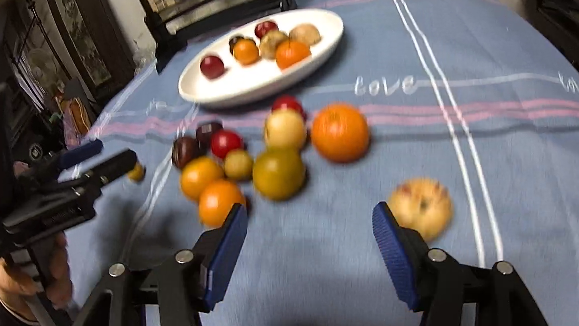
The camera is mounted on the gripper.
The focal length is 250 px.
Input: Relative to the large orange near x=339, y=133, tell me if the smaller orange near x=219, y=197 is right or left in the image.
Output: left
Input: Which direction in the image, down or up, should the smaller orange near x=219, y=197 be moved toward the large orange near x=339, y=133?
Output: up
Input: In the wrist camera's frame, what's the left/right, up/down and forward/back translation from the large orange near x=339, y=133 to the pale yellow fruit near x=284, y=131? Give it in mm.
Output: 42 to the left, then 3 up, then 20 forward
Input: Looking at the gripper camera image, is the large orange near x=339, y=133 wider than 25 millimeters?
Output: yes
